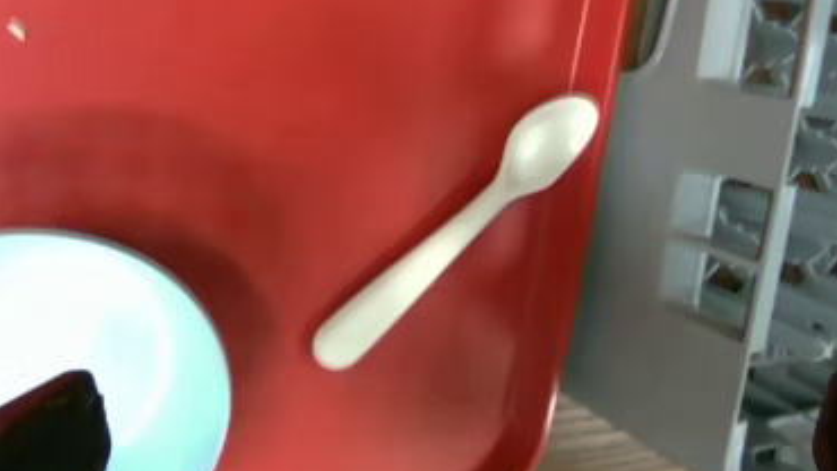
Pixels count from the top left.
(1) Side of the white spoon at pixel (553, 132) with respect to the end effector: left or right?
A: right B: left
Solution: A: right
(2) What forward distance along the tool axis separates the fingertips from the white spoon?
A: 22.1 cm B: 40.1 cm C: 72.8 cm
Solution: A: 22.1 cm
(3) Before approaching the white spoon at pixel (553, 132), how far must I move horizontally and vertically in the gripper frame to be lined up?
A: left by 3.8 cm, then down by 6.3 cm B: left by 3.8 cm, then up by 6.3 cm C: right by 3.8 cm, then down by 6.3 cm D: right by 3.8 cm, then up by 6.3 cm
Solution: C: right by 3.8 cm, then down by 6.3 cm
